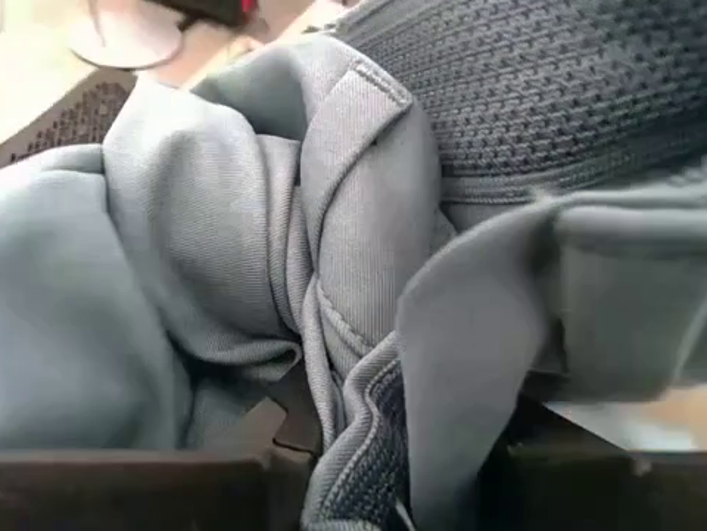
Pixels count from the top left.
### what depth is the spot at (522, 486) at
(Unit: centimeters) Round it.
approximately 6 centimeters

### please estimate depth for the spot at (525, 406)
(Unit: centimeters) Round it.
approximately 7 centimeters

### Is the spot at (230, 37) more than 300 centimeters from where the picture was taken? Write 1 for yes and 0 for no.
0

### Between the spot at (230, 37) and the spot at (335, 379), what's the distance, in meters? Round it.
approximately 2.23 meters

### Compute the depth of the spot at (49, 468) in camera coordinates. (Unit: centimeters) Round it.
approximately 3 centimeters

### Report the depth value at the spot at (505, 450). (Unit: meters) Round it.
approximately 0.06 meters

